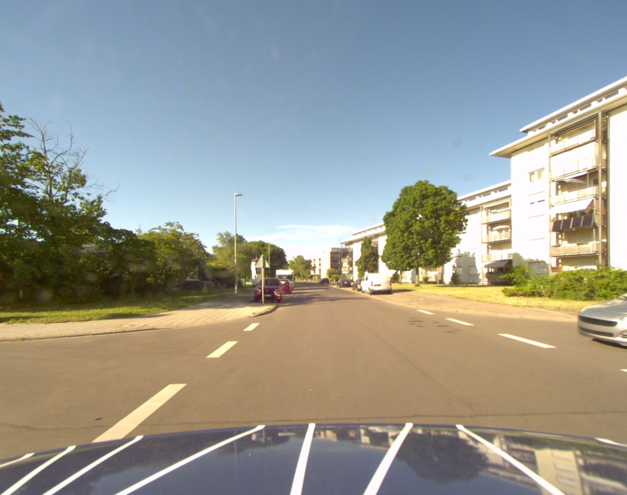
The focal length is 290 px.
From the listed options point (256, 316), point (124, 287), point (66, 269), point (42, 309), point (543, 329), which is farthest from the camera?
point (124, 287)

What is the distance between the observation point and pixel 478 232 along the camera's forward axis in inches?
1779

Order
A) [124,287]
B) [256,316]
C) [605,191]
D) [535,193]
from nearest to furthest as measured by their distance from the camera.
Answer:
[256,316] < [124,287] < [605,191] < [535,193]

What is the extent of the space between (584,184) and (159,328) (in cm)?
4149

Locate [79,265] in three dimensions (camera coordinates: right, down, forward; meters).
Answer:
(-14.55, 1.17, 17.74)

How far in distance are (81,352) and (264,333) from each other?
14.7 ft

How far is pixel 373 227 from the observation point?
76.8m

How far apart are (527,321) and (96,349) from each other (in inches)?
496

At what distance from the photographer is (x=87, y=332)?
8692mm

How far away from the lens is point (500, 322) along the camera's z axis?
29.4 feet

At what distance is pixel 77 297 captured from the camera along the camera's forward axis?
57.1 feet

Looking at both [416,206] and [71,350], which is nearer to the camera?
[71,350]

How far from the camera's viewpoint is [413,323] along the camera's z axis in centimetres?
902

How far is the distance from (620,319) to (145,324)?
1286cm

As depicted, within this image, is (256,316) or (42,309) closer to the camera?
(256,316)

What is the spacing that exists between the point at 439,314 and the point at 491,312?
6.78ft

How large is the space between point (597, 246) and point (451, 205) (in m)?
14.2

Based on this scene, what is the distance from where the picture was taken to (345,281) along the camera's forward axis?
43516 mm

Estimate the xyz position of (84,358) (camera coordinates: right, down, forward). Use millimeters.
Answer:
(-5034, 2434, 6034)

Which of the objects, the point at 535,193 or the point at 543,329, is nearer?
the point at 543,329

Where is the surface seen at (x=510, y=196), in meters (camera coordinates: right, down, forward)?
(26.87, -6.78, 40.48)

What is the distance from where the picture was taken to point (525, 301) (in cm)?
1272

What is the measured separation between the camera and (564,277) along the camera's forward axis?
566 inches
